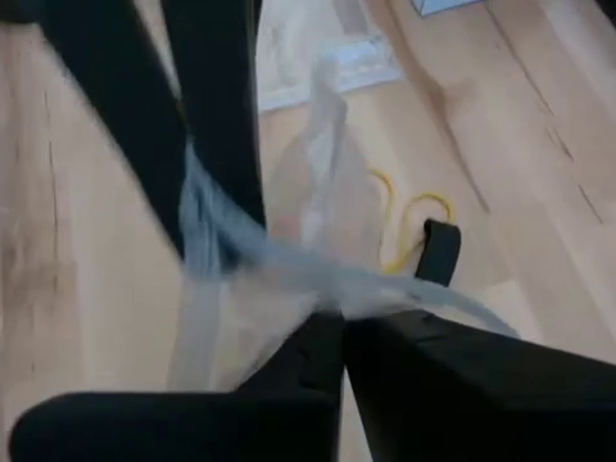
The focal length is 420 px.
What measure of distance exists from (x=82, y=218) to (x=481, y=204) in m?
0.27

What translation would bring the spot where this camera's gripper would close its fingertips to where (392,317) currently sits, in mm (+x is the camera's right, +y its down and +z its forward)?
(8, -2, -25)

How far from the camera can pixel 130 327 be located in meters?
0.24

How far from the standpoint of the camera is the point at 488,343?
0.07 metres

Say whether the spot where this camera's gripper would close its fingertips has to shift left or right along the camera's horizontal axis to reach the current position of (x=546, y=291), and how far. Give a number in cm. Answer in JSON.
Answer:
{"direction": "right", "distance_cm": 14.3}

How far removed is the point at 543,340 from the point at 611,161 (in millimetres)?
151

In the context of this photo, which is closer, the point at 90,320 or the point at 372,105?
the point at 90,320

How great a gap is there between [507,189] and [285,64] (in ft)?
0.62

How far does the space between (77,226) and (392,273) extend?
0.20m

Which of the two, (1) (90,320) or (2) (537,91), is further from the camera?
(2) (537,91)

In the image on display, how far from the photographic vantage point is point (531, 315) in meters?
0.26

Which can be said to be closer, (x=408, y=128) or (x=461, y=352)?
(x=461, y=352)

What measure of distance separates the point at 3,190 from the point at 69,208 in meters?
0.05

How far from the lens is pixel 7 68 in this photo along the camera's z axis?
1.004 feet

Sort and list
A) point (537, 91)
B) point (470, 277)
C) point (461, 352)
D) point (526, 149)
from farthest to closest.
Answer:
point (537, 91) > point (526, 149) > point (470, 277) > point (461, 352)

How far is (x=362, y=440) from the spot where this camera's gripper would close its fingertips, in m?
0.15

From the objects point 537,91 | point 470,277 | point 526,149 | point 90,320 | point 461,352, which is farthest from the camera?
point 537,91

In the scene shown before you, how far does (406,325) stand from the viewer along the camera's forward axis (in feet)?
0.26

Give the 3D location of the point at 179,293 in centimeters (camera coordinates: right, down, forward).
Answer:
(-7.9, 3.8, 25.1)

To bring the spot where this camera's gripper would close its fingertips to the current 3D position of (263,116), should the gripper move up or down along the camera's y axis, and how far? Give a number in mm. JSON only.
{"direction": "up", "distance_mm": 102}

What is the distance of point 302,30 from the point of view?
335 millimetres

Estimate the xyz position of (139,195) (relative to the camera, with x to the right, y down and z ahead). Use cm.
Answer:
(-11.2, -2.3, 27.4)

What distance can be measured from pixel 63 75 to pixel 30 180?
9.0 centimetres

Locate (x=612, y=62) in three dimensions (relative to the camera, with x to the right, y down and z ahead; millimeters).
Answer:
(249, -138, 342)

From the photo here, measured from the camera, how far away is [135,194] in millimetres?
274

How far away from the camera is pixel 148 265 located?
257 millimetres

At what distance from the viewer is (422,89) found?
0.32 meters
